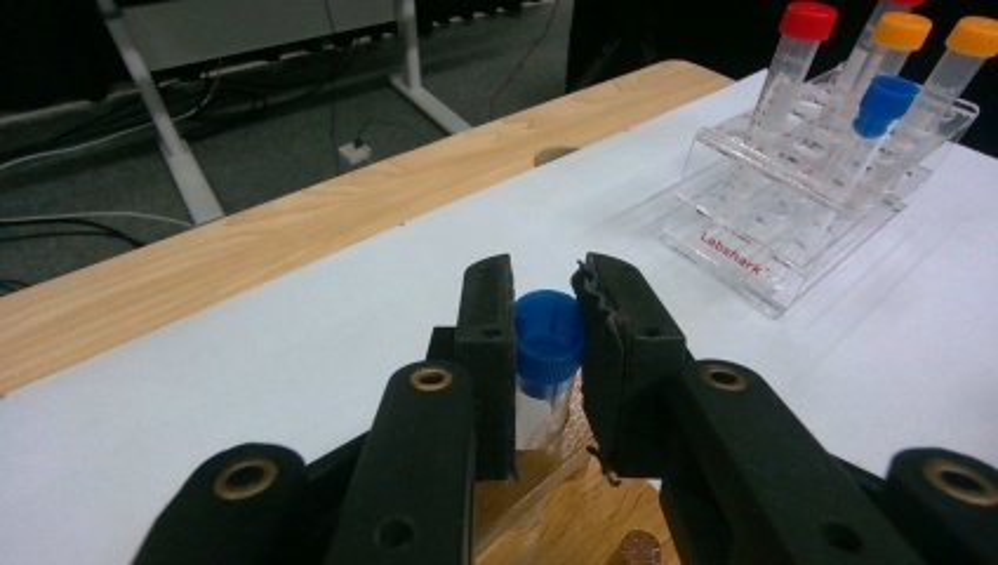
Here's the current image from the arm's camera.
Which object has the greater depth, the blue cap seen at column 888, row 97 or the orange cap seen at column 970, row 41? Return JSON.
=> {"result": "orange cap"}
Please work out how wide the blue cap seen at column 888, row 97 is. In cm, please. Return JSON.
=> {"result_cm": 1.5}
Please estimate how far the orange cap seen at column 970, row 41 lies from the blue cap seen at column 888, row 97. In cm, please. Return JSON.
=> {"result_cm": 9.6}
